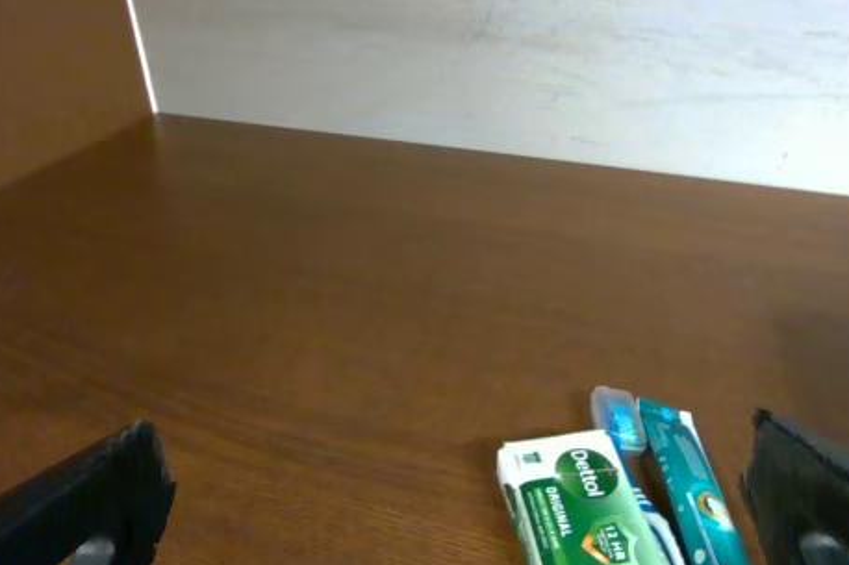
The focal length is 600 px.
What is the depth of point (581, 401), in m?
0.340
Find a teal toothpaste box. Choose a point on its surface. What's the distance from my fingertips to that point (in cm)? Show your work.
Where the fingertips would meet: pixel (458, 451), depth ≈ 9.5 cm
Teal toothpaste box: pixel (690, 484), depth ≈ 27.2 cm
Forward = object depth - fingertip depth = 27.2 - 9.5 = 17.7 cm
Right of the fingertips ≈ 10.4 cm
Down from the fingertips ≈ 7.8 cm
Total distance = √(forward² + right² + down²) = √(17.7² + 10.4² + 7.8²) = 22.0 cm
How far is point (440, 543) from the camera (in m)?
0.265
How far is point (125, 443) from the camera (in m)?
0.084
